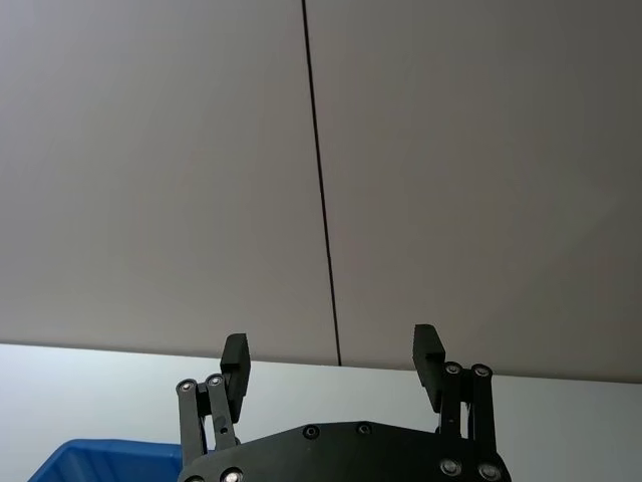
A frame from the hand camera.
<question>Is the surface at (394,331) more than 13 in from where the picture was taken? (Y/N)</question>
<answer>Y</answer>
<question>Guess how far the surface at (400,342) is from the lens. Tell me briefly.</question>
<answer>The camera is 21.6 in from the surface at (400,342).</answer>
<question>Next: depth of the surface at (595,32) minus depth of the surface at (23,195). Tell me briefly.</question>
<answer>Roughly -9.2 in.</answer>
